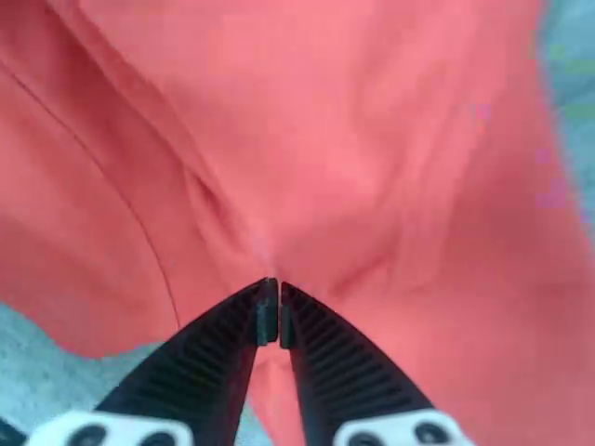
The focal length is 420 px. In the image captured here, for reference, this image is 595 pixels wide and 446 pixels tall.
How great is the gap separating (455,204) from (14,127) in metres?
0.141

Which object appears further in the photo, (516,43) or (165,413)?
(516,43)

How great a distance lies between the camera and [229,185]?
0.442 feet

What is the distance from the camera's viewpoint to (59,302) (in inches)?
6.51

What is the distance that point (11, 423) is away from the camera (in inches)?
8.47

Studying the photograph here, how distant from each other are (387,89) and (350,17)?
2.2 cm

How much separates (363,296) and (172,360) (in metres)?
0.082

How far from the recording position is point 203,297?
6.23 inches

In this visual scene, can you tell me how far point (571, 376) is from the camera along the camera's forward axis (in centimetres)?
16.9

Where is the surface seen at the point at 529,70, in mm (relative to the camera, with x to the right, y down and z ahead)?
(63, -43, 118)

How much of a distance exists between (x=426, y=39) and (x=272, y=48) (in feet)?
0.138

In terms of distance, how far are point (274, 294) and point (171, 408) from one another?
0.051 meters

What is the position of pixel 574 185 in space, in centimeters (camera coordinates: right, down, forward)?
(8.6, -1.2, 13.5)

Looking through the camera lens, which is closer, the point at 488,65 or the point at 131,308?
the point at 488,65

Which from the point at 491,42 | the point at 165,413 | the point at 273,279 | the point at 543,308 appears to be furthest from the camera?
the point at 543,308

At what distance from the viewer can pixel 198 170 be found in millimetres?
135

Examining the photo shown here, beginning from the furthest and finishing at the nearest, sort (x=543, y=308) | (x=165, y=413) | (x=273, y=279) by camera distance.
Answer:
(x=543, y=308) → (x=273, y=279) → (x=165, y=413)

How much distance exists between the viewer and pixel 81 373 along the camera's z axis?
192 millimetres

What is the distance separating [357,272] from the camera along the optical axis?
15.1 centimetres

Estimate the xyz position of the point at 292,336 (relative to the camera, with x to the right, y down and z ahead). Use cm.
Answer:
(-0.4, 3.0, 11.2)

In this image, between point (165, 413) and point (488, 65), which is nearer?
point (165, 413)

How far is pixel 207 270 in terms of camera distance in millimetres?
153

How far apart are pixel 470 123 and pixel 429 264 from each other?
0.052 metres
